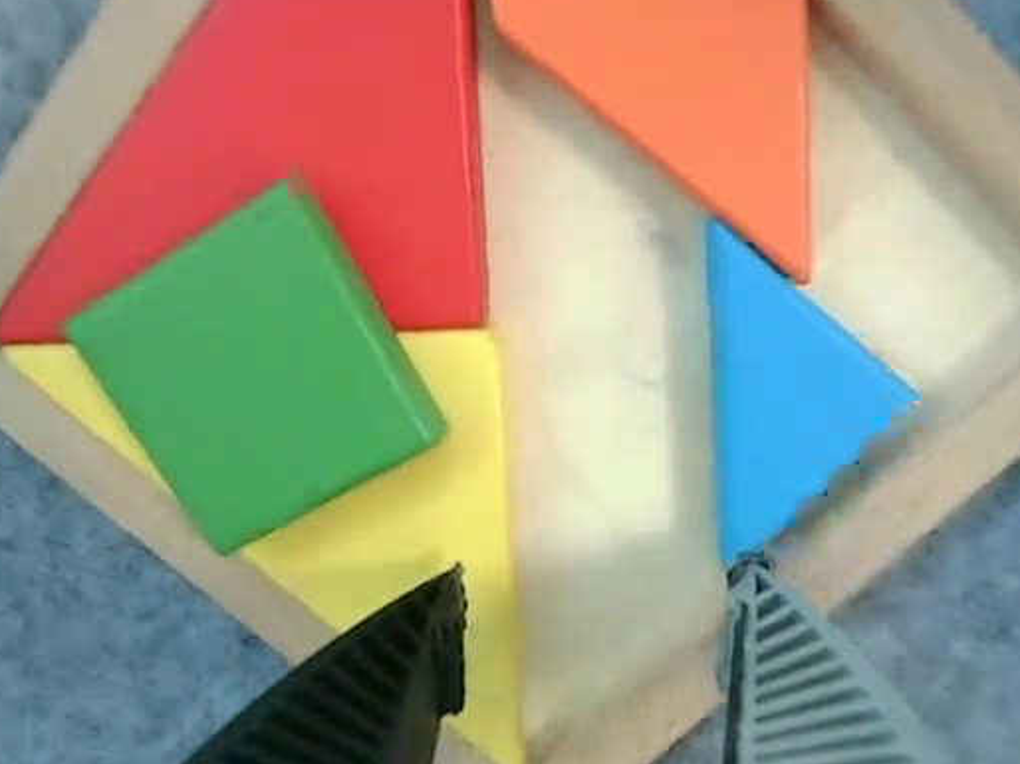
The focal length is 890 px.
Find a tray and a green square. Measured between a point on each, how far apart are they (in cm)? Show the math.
Tray: at (987, 455), depth ≈ 11.3 cm
Green square: at (255, 368), depth ≈ 10.9 cm
Difference across the image ≈ 9.2 cm
Depth difference = 11.3 − 10.9 = 0.4 cm
Straight-line distance = √(difference across the image² + depth difference²) = √(9.2² + 0.4²) = 9.2 cm
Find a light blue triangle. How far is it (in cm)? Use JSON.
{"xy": [778, 385], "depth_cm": 11.1}
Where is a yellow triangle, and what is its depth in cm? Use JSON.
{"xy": [441, 526], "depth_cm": 12.1}
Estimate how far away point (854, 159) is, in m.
0.11
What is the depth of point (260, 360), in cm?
10.9
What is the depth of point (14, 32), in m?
0.12
